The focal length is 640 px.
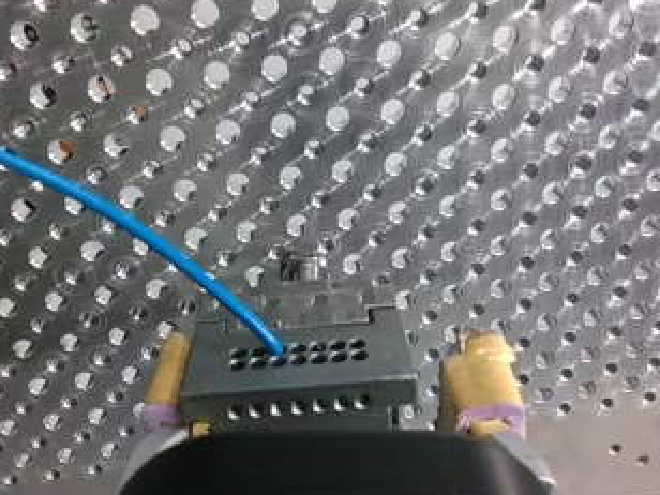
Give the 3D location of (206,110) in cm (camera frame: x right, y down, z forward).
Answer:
(-4.3, -4.8, 22.9)

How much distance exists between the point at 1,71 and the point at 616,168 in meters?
0.225

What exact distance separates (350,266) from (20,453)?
0.570 feet

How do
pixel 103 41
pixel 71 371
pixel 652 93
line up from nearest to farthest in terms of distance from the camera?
pixel 103 41, pixel 652 93, pixel 71 371

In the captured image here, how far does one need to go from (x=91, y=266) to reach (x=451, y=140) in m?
0.146

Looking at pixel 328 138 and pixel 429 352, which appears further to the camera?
pixel 429 352

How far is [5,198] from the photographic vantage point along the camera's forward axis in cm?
23.8

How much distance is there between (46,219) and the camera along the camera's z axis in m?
0.242

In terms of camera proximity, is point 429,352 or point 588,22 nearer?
point 588,22

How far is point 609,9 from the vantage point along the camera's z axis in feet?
0.732

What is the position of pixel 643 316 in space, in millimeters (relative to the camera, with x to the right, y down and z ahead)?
(136, 30, 281)

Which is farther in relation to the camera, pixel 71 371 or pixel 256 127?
pixel 71 371

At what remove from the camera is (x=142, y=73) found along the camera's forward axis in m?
0.222

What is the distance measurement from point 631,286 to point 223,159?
0.177m

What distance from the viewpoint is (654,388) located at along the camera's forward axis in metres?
0.299

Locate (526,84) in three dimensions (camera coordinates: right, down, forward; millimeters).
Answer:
(70, -58, 233)

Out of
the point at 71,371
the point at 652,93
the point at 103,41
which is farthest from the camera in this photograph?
the point at 71,371

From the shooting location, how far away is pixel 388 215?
25.1 centimetres

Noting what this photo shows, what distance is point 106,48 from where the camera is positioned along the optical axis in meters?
0.217

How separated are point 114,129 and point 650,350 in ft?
0.799

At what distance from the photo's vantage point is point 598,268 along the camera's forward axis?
0.881 ft

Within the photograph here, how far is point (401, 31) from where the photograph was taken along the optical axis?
0.221 meters

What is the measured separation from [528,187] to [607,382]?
0.109 metres
